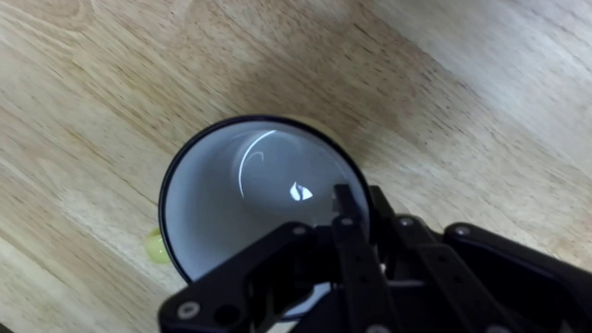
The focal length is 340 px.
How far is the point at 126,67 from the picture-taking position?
242mm

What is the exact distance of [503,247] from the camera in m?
0.110

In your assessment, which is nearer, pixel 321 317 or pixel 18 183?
pixel 321 317

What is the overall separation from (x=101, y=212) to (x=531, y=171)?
312mm

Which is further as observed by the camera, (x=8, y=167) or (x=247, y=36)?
(x=8, y=167)

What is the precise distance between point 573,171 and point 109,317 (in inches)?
14.21

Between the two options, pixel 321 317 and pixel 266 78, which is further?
pixel 266 78

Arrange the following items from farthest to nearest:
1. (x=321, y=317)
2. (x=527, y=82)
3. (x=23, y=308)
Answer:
(x=23, y=308), (x=527, y=82), (x=321, y=317)

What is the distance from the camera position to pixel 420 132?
22.9 centimetres

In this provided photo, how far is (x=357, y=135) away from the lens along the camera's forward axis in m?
0.233

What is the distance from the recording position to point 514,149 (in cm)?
22.4

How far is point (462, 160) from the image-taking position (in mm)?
229

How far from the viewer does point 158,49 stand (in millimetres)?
237

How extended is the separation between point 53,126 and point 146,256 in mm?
121

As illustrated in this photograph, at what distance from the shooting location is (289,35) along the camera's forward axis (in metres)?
0.227

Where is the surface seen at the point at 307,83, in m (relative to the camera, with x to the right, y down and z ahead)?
(0.007, -0.058, 0.231)

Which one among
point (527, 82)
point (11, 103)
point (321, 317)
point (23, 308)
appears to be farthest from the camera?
point (23, 308)

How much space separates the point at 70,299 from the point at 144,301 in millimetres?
64

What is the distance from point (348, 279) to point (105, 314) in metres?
0.272

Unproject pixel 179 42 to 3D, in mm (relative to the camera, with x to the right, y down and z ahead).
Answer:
(-82, -87, 235)

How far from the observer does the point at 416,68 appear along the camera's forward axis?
22.2 cm

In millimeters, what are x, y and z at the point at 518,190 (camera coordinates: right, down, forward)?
(148, 15, 228)

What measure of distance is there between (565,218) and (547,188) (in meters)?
0.024
